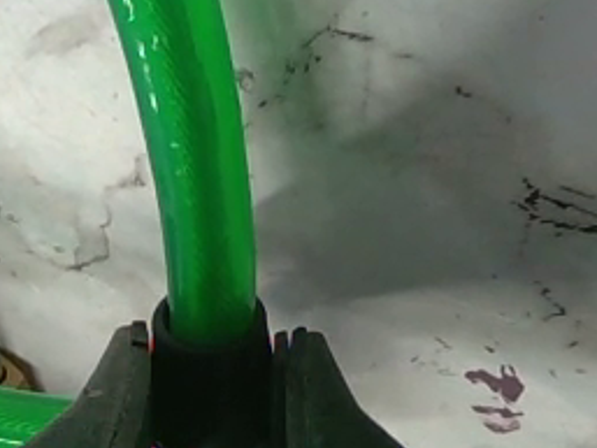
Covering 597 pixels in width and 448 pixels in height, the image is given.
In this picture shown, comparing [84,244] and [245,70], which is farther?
[84,244]

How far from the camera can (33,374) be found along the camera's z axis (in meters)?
0.257

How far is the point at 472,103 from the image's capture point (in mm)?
113

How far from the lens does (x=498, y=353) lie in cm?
14.9

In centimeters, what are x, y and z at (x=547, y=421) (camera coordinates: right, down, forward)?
(4.3, 3.4, 15.7)

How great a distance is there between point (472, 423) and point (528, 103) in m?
0.078

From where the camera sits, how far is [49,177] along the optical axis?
173 millimetres

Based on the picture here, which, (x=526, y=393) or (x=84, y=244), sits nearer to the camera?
(x=526, y=393)

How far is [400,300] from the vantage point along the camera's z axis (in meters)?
0.150

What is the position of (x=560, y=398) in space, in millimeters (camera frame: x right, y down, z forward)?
(43, 29, 150)

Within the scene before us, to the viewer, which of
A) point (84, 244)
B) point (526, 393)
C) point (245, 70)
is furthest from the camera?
point (84, 244)

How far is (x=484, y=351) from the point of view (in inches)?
5.90

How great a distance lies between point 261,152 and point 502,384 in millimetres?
58

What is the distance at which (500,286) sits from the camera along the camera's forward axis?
0.446 ft

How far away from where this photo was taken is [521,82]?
107 millimetres

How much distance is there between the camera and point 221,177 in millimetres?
116

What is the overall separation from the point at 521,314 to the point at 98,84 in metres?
0.075

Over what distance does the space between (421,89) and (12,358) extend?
179 millimetres

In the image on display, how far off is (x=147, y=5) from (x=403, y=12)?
0.030 m

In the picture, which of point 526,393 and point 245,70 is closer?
point 245,70

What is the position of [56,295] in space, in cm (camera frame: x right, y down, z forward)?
(-5.6, 1.7, 21.0)

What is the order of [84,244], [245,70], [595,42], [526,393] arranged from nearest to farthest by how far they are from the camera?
[595,42], [245,70], [526,393], [84,244]

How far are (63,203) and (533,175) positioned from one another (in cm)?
9.7
